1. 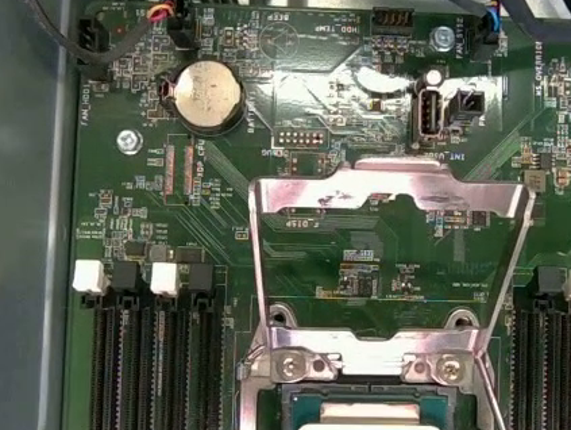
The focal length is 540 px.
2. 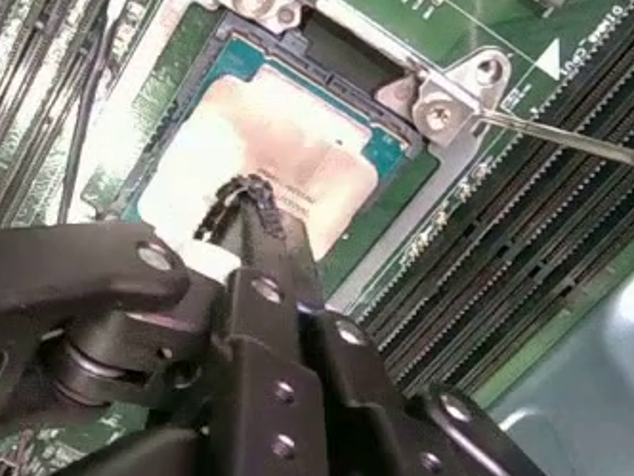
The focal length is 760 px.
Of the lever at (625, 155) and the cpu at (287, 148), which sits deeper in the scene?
cpu
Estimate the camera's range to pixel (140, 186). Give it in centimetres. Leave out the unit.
17.0
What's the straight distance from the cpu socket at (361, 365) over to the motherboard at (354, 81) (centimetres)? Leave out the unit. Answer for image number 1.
8.6
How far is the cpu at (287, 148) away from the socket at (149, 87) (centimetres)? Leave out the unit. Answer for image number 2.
3.3
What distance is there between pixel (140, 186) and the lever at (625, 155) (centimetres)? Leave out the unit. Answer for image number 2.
9.7
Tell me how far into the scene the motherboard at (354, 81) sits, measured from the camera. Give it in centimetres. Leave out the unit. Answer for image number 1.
16.6
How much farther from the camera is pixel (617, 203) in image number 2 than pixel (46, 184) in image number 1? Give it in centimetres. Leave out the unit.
2.6
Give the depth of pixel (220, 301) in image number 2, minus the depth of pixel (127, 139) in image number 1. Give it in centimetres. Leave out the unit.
-4.6
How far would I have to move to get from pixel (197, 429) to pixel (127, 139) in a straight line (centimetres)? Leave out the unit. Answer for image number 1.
8.9
